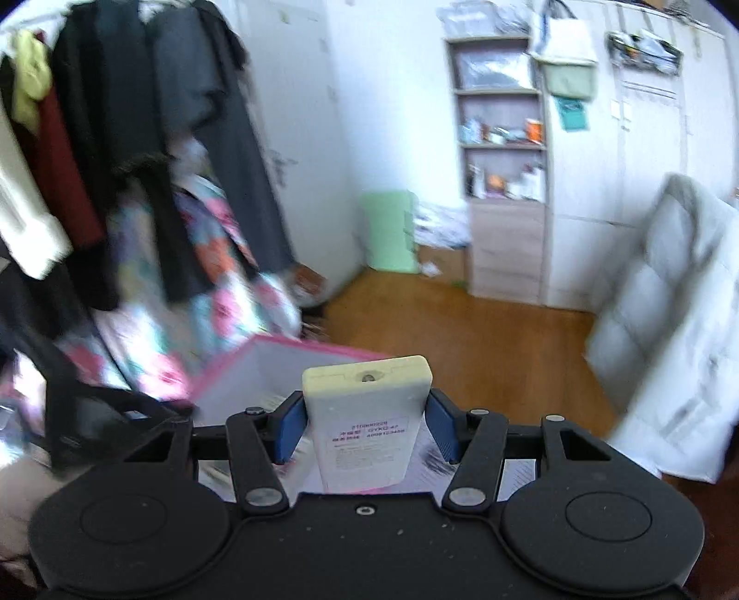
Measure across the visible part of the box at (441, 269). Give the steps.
Real span: about 23.2 cm
Opposite edges: (441, 282), (442, 247)
Span in the image = sqrt((442 - 441)^2 + (282 - 247)^2) = 35 px
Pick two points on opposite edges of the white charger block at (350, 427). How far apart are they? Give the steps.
Real span: about 4.3 cm
Opposite edges: (311, 432), (420, 419)
Span in the image = sqrt((420 - 311)^2 + (432 - 419)^2) = 110 px
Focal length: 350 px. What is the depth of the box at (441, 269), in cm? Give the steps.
Depth = focal length * real span / span in the image = 350 * 23.2 / 35 = 232.0 cm
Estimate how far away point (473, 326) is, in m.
1.78
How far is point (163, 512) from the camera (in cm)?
4.7
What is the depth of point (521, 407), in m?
1.26
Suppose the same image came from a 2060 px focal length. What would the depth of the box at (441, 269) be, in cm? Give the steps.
Depth = focal length * real span / span in the image = 2060 * 23.2 / 35 = 1365.5 cm
